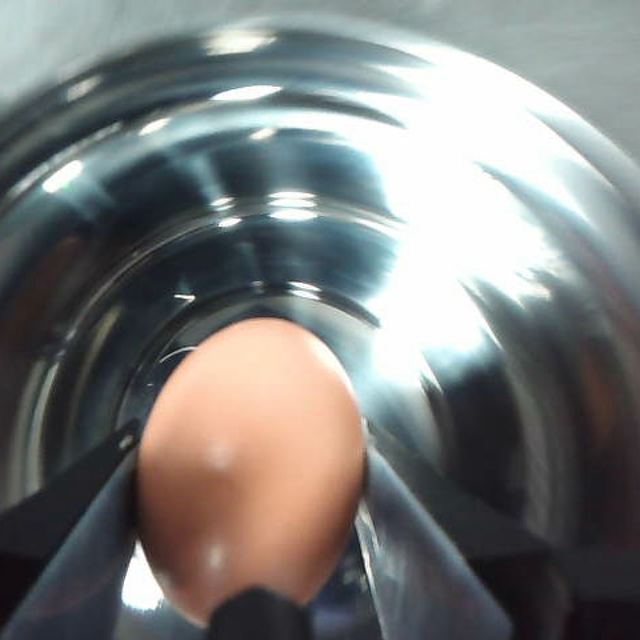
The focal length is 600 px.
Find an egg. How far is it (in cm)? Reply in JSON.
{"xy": [252, 454], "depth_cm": 9.7}
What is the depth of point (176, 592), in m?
0.098
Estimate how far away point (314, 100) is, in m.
0.172
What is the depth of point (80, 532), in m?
0.087
